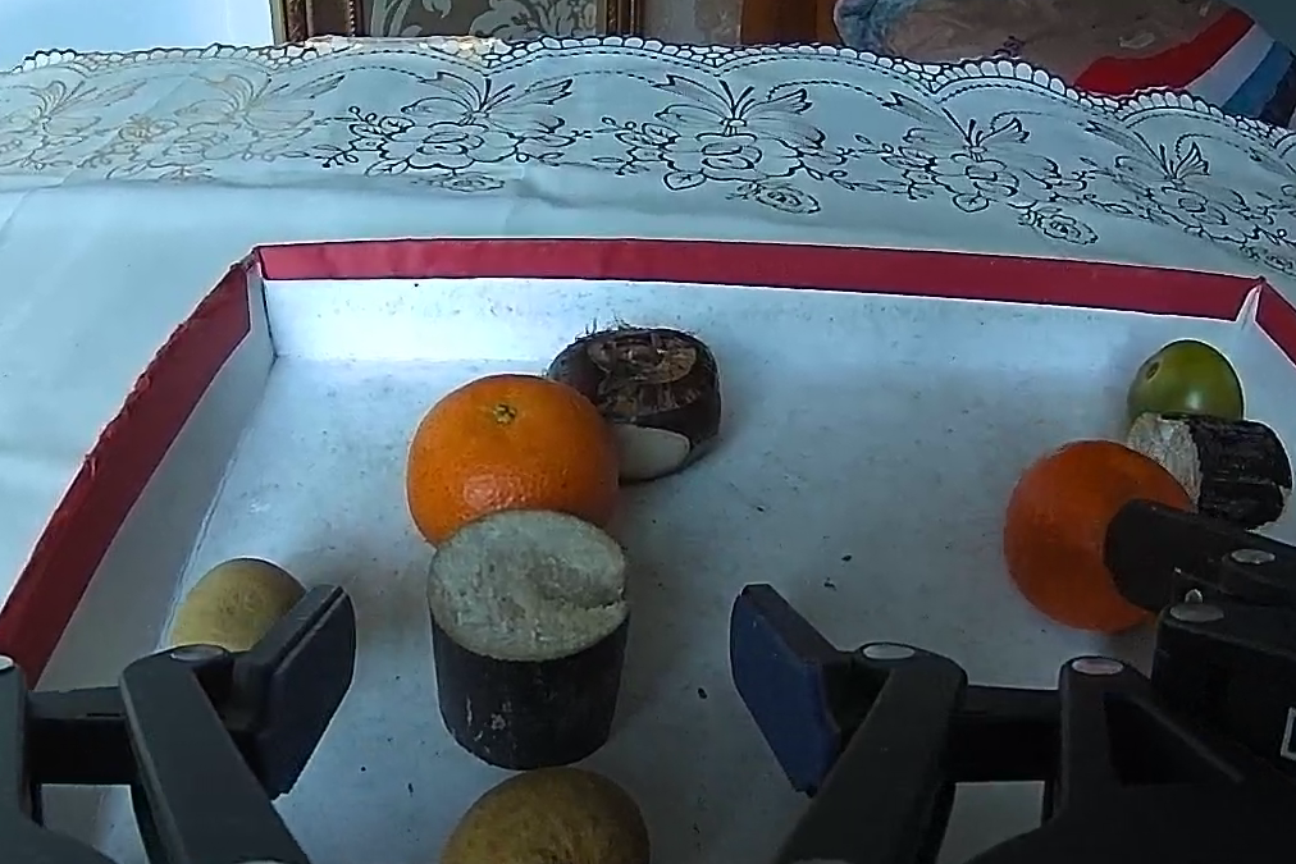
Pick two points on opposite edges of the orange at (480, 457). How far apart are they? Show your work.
True size ≈ 4.1 cm
Opposite edges: (406, 466), (612, 442)
Apparent size = √((612 - 406)² + (466 - 442)²) = 207 px
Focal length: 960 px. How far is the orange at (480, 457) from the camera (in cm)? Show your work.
Depth = focal length × true size / apparent size = 960 × 4.1 / 207 = 19.0 cm
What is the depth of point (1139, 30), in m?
1.131
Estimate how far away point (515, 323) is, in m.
0.257
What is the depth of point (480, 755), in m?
0.158
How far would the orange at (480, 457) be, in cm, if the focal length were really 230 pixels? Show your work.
Depth = focal length × true size / apparent size = 230 × 4.1 / 207 = 4.6 cm
